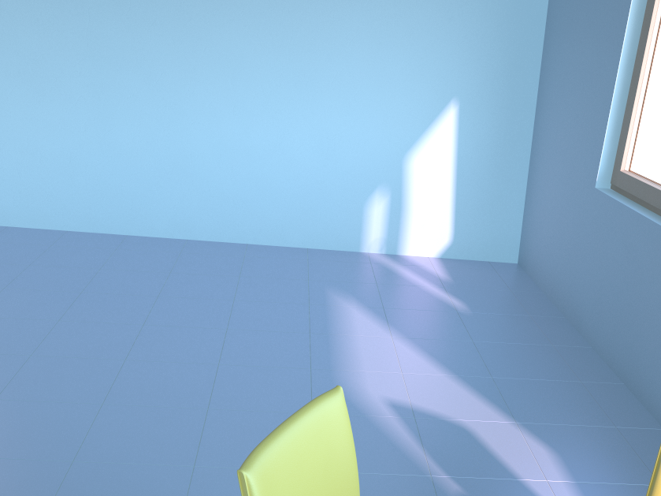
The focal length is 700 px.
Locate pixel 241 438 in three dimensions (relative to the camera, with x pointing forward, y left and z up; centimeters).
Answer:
(243, 31, -66)

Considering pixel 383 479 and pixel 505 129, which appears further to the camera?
pixel 505 129

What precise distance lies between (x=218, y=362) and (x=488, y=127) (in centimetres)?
236

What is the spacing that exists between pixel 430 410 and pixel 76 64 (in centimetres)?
297

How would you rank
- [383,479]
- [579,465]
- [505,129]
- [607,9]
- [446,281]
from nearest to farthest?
[383,479] < [579,465] < [607,9] < [446,281] < [505,129]

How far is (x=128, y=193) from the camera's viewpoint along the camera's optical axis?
441 cm

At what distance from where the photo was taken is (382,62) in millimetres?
4245

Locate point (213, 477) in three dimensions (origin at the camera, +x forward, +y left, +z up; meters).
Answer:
(2.21, 0.37, -0.73)

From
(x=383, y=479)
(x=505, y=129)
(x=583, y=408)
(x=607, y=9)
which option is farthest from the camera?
(x=505, y=129)

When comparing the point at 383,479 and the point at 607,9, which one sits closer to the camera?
the point at 383,479

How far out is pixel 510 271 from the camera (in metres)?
4.35

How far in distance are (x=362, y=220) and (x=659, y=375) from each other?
2120mm

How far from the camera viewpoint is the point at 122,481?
2.16m

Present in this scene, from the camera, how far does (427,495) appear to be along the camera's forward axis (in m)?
2.20

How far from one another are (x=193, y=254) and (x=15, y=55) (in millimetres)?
1588

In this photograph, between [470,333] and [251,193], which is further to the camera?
[251,193]

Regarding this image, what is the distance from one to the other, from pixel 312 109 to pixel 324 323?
1.50 metres

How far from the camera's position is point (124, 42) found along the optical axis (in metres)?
4.15

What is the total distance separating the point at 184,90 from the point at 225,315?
156 centimetres

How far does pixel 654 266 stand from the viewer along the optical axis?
284 cm

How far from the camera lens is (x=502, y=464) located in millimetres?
2392

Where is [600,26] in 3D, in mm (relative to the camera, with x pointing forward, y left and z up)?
(3474, -1332, 1091)

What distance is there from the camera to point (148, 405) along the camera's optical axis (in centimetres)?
258
